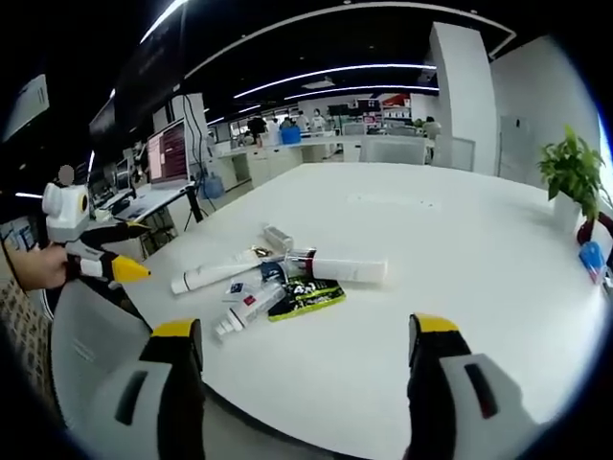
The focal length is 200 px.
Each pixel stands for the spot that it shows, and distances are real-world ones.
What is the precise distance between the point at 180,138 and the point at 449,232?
2.751 feet

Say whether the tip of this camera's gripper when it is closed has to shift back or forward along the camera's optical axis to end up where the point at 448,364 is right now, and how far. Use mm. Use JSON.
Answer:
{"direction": "back", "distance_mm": 79}

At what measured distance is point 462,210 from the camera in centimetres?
45.3

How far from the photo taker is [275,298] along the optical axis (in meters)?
0.28

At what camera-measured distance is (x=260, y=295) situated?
0.27m

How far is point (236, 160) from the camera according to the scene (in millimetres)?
3760

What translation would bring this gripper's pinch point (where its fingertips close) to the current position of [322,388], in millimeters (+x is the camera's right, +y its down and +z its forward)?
(8, 119, 42)

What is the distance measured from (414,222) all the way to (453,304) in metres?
0.25

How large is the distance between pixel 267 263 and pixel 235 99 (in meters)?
5.87

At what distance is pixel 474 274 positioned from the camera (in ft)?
0.84

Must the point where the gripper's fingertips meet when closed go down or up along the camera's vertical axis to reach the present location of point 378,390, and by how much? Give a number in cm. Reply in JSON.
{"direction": "down", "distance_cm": 11.8}

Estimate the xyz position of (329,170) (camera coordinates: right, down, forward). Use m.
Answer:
(0.125, -0.305, 0.998)

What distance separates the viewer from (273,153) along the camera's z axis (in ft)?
9.07

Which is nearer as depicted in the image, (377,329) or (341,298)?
(377,329)

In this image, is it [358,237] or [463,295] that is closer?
[463,295]

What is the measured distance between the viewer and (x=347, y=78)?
4.56 m

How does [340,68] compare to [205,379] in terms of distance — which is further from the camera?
[340,68]

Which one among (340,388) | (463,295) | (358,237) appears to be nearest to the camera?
(340,388)

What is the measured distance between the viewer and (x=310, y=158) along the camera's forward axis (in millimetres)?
3140

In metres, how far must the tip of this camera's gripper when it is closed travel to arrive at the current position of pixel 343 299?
0.17

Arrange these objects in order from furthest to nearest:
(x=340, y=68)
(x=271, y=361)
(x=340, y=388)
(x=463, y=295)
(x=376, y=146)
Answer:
(x=340, y=68) > (x=376, y=146) > (x=463, y=295) > (x=271, y=361) > (x=340, y=388)

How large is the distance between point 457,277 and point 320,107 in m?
6.01

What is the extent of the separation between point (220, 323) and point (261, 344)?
64 millimetres

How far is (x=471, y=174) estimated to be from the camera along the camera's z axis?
743 mm

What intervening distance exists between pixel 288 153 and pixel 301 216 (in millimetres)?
2360

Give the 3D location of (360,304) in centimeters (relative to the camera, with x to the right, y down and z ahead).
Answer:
(8.1, 10.8, 27.0)

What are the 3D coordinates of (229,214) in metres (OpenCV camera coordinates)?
(-0.257, -0.053, 0.655)
